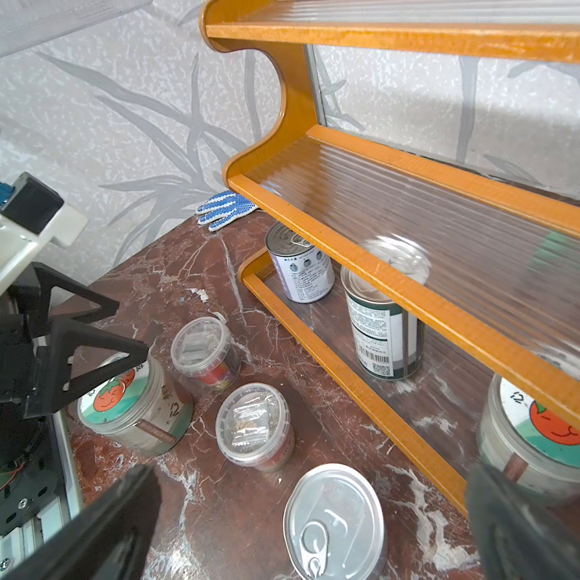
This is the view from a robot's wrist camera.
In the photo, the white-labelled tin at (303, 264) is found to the left of the gripper.
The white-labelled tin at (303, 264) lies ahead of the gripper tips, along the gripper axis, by 12.0 in.
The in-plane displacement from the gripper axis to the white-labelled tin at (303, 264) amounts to 0.5 in left and 2.4 in down.
